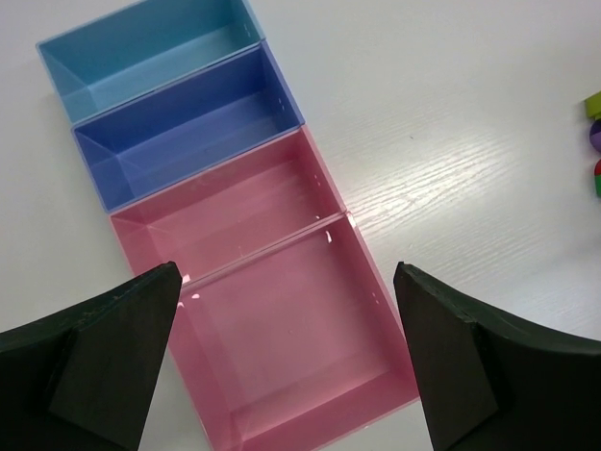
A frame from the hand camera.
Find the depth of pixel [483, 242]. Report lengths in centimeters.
about 35.3 cm
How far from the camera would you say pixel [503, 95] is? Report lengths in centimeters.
about 36.6 cm
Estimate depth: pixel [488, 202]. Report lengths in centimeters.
about 35.6 cm
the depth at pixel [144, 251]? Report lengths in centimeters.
about 31.8 cm
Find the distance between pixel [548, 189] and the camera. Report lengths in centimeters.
about 35.7 cm
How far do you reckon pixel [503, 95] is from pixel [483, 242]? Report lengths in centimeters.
about 14.7 cm
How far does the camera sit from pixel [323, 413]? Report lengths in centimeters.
about 31.9 cm
